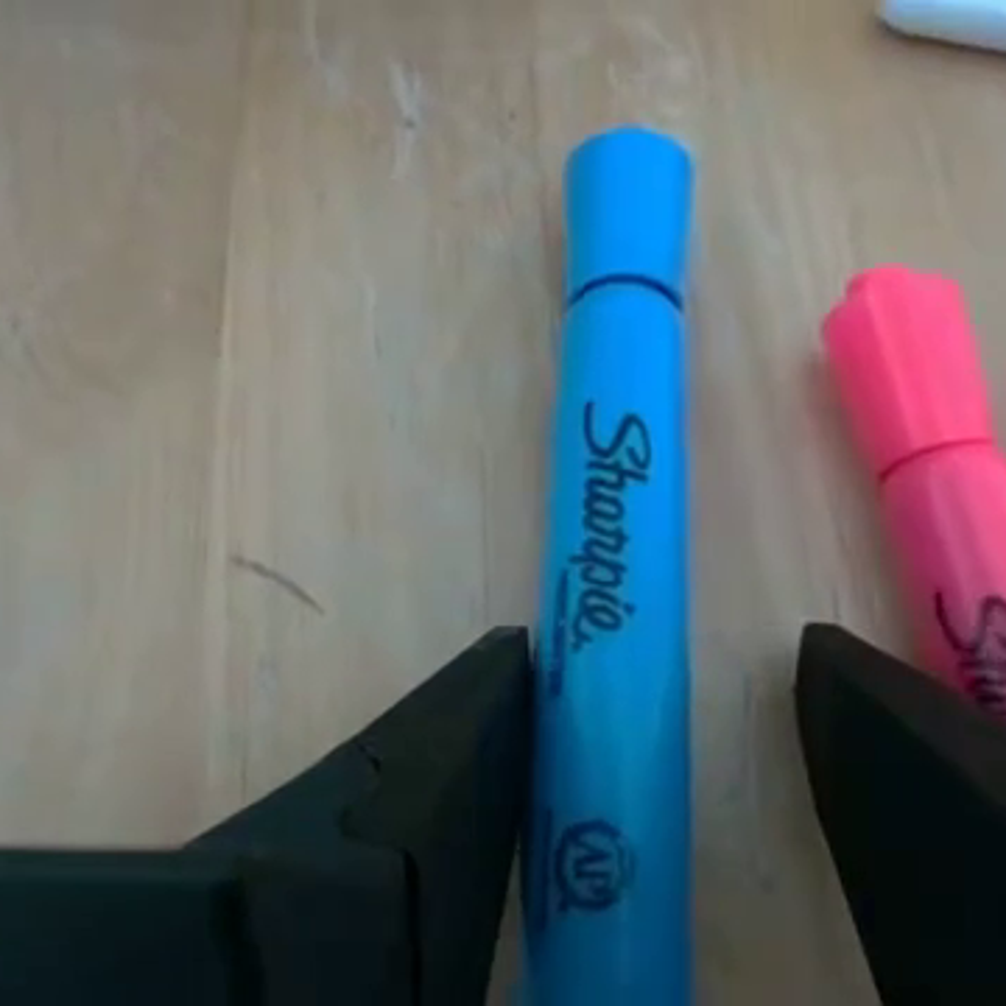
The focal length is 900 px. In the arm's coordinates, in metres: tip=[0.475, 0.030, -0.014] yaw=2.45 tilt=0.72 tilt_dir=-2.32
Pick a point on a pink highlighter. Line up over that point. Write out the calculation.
Pink highlighter: at (959, 532)
Spot straight below the gripper: (653, 659)
Offset right in the image ≈ 0.032 m
Offset up in the image ≈ 0.012 m
Image right, in the arm's axes = (cos(yaw), sin(yaw)) = (cos(2.45), sin(2.45)) = (-0.770, 0.638)
Image up, in the arm's axes = (-sin(yaw), cos(yaw)) = (-0.638, -0.770)
Move = offset right · image right + offset up · image up = 0.032 · (-0.770, 0.638) + 0.012 · (-0.638, -0.770) = (-0.032, 0.011) m
Target = tip + move = (0.475, 0.030) + (-0.032, 0.011) = (0.443, 0.041) m
Distance to move = √((-0.032)² + 0.011²) = 0.034 m
Lined up before the move (within 0.02 m)? 0.034 ≥ 0.02, so no
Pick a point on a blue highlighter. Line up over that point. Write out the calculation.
Blue highlighter: at (616, 504)
Spot straight below the gripper: (653, 659)
Offset right in the image ≈ -0.007 m
Offset up in the image ≈ 0.013 m
Image right, in the arm's axes = (cos(yaw), sin(yaw)) = (cos(2.45), sin(2.45)) = (-0.770, 0.638)
Image up, in the arm's axes = (-sin(yaw), cos(yaw)) = (-0.638, -0.770)
Move = offset right · image right + offset up · image up = -0.007 · (-0.770, 0.638) + 0.013 · (-0.638, -0.770) = (-0.003, -0.014) m
Target = tip + move = (0.475, 0.030) + (-0.003, -0.014) = (0.472, 0.016) m
Distance to move = √((-0.003)² + (-0.014)²) = 0.014 m
Lined up before the move (within 0.02 m)? 0.014 < 0.02, so yes
